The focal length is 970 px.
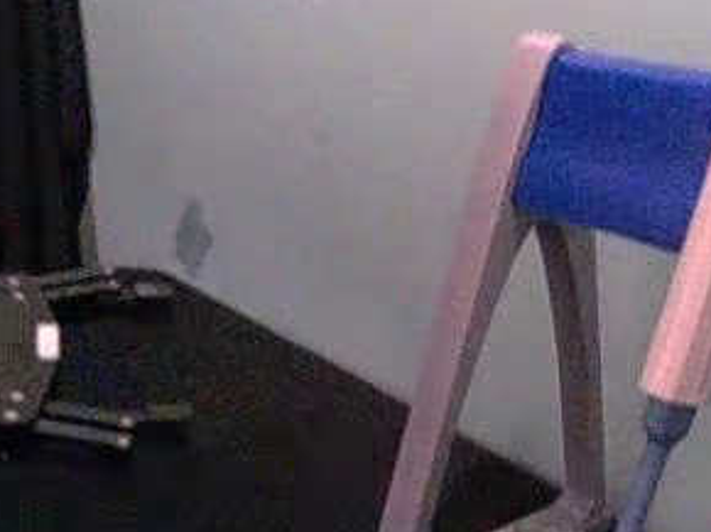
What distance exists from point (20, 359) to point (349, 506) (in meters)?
0.221

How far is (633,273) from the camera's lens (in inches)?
20.06

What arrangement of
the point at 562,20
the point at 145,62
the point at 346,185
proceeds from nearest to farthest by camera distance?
the point at 562,20 → the point at 346,185 → the point at 145,62

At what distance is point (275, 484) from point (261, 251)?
11.19 inches

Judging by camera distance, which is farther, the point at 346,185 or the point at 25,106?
the point at 25,106

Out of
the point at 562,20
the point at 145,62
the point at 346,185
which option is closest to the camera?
the point at 562,20

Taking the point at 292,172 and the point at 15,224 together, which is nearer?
the point at 292,172

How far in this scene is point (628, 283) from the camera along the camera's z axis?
1.685ft

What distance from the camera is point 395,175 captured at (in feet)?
2.182

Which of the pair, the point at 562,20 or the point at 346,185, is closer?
the point at 562,20

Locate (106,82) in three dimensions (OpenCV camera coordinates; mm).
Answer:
(-240, -180, 996)

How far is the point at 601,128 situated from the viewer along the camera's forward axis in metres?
0.376

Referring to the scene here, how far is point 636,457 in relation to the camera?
52.4 centimetres

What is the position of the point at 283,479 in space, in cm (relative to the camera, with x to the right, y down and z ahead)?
(-4.2, 12.8, 58.3)

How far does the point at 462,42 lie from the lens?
23.31 inches

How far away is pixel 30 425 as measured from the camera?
0.386 m

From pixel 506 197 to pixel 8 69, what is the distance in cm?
72.7

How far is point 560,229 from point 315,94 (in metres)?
0.326

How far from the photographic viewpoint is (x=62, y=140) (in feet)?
3.387

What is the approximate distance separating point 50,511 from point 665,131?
39.3 centimetres

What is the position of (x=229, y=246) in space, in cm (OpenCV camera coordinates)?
(-10.6, -1.6, 86.1)

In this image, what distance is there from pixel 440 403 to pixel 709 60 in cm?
21.4

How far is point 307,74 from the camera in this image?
0.727 metres
